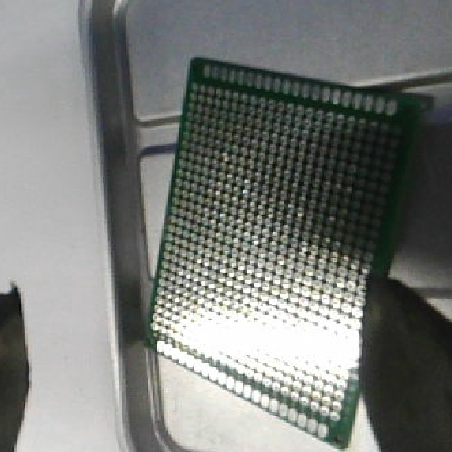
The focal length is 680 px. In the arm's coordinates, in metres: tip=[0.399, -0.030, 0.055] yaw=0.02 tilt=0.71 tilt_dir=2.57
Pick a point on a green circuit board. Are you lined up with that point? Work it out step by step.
Green circuit board: pixel (289, 179)
Where the gripper would land if it went straight down: (318, 289)
Offset right in the picture: about -0.007 m
Offset up in the picture: about 0.024 m
Picture right, in the arm's axes = (cos(yaw), sin(yaw)) = (cos(0.02), sin(0.02)) = (1.000, 0.020)
Picture up, in the arm's axes = (-sin(yaw), cos(yaw)) = (-0.020, 1.000)
Move = offset right * picture right + offset up * picture up = -0.007 * (1.000, 0.020) + 0.024 * (-0.020, 1.000) = (-0.007, 0.024) m
Goal = tip + move = (0.399, -0.030) + (-0.007, 0.024) = (0.392, -0.006) m
Distance to move = sqrt((-0.007)^2 + 0.024^2) = 0.025 m
Lined up (within 0.02 m)? 0.025 >= 0.02, so no
